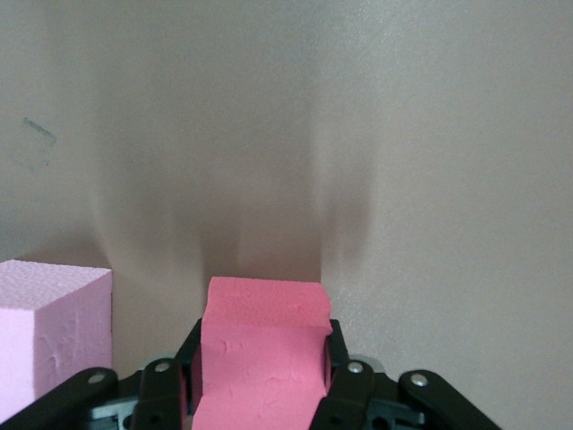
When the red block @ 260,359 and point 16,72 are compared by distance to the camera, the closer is the red block @ 260,359.
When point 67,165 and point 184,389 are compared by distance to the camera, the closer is point 184,389.
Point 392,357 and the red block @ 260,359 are 3.7 inches apart.
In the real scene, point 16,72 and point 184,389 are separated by 7.3 inches, point to point.
